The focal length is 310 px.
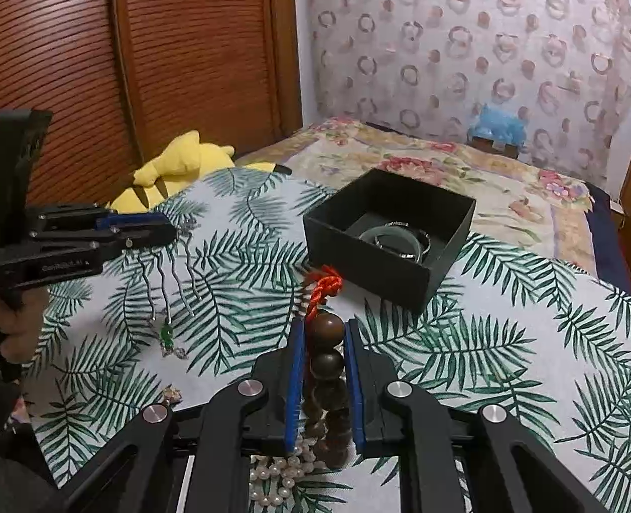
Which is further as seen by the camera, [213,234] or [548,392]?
[213,234]

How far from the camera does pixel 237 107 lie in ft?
3.848

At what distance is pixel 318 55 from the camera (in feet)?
6.566

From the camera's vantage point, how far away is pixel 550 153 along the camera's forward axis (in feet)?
4.841

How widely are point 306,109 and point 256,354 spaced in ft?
8.166

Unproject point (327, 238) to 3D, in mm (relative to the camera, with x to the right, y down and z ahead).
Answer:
(11, -16, 275)

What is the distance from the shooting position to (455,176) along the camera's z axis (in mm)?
1072

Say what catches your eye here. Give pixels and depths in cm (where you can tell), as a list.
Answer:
- black box [447, 236]
- pearls [276, 472]: 15.7 cm

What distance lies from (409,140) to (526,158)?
0.961 meters

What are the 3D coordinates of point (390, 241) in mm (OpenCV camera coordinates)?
(75, -15, 306)

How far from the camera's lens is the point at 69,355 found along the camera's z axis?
0.238 metres

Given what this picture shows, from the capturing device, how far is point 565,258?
0.674 m

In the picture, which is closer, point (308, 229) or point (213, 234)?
point (308, 229)

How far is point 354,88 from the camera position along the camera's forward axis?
6.653ft

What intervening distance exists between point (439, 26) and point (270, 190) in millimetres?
1882

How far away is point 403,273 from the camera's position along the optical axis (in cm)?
23.7

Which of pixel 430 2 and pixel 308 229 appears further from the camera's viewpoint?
pixel 430 2

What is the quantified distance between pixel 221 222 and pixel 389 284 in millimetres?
241
